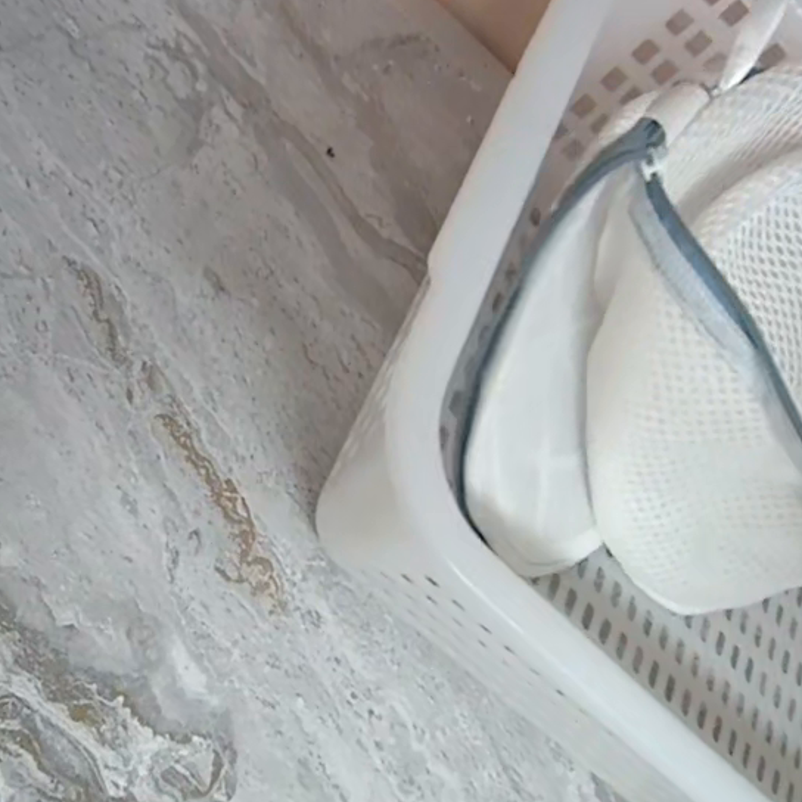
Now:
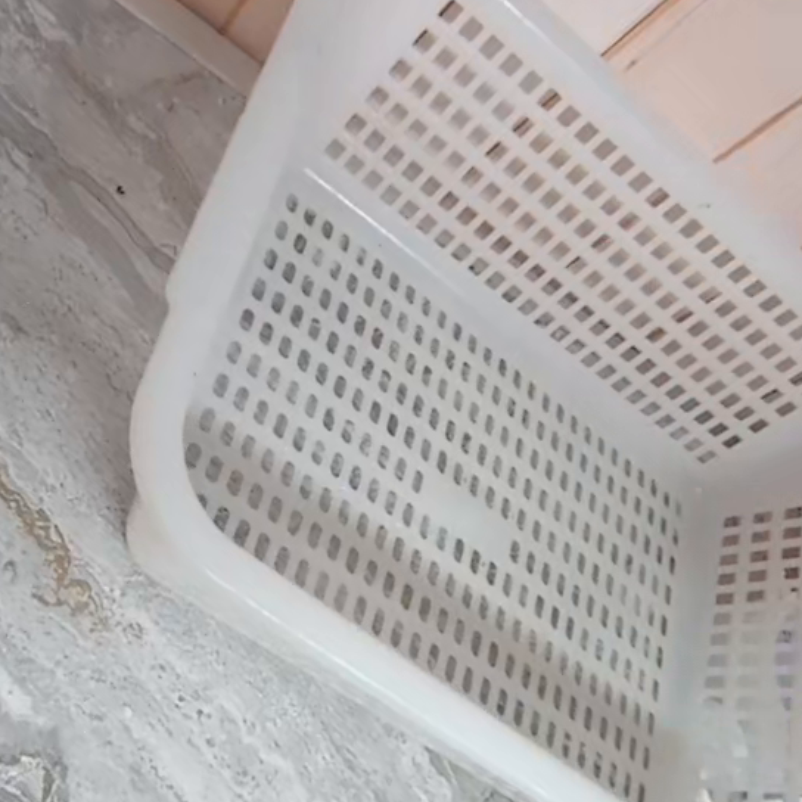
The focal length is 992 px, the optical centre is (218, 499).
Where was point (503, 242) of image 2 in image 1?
hidden
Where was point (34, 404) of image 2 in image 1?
[230, 368]
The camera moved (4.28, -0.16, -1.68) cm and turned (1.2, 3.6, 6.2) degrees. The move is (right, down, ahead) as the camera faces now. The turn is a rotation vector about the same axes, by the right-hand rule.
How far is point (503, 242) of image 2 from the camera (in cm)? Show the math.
Same point in image 1: hidden, so can't triangulate
Estimated depth ≈ 42.2 cm
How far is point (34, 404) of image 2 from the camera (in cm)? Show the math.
Same point in image 1: (230, 368)
Lens distortion: small, but non-square pixels can throw off triangulation
Estimated depth ≈ 34.4 cm
